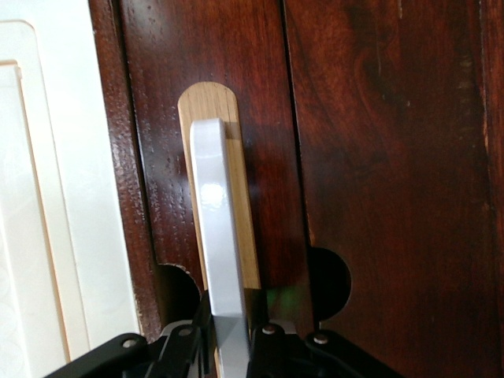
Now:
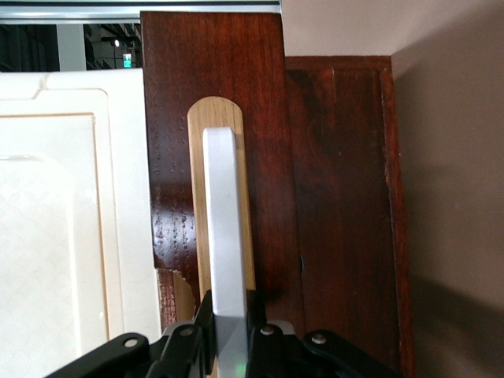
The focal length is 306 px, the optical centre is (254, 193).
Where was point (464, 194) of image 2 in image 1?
out of view
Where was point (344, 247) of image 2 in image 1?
[415, 251]
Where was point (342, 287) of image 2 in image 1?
[412, 311]
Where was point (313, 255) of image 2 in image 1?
[368, 265]
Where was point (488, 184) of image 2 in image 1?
out of view
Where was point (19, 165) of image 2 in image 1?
out of view
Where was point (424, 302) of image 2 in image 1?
out of view
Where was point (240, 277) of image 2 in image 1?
moved
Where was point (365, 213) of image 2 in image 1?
[448, 198]
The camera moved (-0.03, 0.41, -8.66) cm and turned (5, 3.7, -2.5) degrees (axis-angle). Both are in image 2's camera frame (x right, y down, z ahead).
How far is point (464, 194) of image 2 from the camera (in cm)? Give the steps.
In image 1: out of view, so can't triangulate
Depth ≈ 18.3 cm
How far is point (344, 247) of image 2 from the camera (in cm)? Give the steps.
In image 1: (415, 251)
Lens distortion: small
Without the rotation = (415, 251) rotated by (-5, -3.7, 2.5) degrees = (390, 283)
Parallax in x = 390 - 344 = 46 px
Pixels from centre = 390 - 254 = 136 px
Depth = (focal length * move right - pixels from centre * move ahead) / parallax = (306 * (-0.03) - 136 * (-8.66)) / 46 = (-9.18 - (-1177.76)) / 46 = 1168.58 / 46 = 25.4 cm
